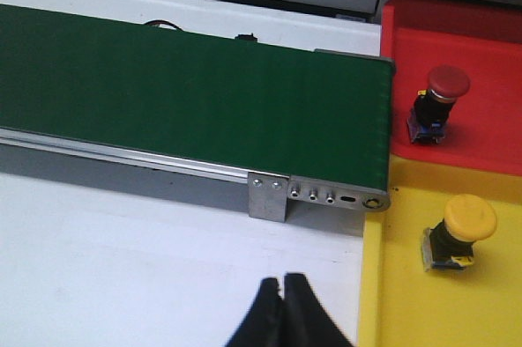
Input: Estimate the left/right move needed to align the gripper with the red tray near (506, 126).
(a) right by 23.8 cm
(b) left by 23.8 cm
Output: a
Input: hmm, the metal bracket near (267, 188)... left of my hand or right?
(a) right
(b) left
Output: b
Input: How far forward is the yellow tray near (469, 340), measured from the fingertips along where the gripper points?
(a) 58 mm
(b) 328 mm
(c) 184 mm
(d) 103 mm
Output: c
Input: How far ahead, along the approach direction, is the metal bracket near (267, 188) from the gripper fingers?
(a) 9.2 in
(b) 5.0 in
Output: a
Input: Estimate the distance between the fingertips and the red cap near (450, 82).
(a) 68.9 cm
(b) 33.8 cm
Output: b
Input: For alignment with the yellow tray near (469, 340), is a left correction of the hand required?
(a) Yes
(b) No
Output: b
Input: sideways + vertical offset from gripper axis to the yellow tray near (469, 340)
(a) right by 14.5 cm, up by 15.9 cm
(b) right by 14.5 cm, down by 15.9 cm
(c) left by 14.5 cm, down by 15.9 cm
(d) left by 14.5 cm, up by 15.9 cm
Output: b
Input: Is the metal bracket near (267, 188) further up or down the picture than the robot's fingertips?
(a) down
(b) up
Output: b
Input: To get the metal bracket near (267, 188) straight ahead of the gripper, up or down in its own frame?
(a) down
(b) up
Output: a
